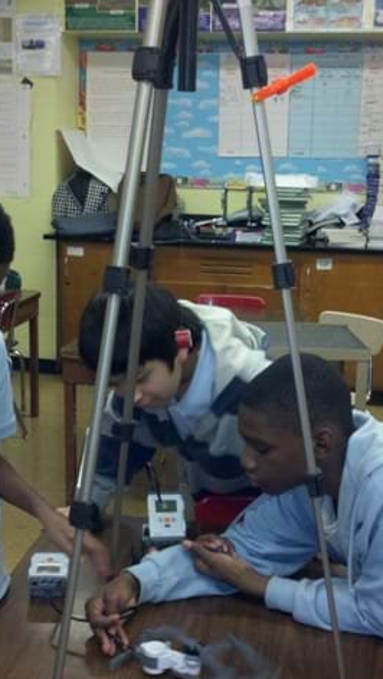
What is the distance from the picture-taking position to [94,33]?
16.2 ft

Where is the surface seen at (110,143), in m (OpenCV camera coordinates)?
(-0.51, -1.23, 5.13)

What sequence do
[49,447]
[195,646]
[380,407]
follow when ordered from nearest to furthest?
1. [195,646]
2. [49,447]
3. [380,407]

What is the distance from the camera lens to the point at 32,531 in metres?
2.93

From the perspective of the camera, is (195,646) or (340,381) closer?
(195,646)

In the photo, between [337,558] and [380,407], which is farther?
[380,407]

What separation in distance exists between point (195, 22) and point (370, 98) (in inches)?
159

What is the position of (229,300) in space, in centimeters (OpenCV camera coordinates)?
(17, -17, 365)

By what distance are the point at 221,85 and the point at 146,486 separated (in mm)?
3843

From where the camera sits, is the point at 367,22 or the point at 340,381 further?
the point at 367,22

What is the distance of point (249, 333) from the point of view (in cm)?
200

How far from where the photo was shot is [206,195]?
5.13m

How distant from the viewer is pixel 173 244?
2.01 m

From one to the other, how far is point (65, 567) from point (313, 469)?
417 mm

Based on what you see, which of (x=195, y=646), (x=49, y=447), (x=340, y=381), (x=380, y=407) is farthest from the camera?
(x=380, y=407)

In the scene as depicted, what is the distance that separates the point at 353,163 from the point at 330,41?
718 millimetres

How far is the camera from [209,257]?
4.45 metres

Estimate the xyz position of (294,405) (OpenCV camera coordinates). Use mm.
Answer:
(153, 99, 1208)

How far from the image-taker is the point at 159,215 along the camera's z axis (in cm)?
141

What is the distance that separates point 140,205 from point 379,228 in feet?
11.7

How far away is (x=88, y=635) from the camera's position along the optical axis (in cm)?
112

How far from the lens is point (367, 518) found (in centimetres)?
113

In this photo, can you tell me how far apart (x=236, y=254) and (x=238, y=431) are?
307 cm
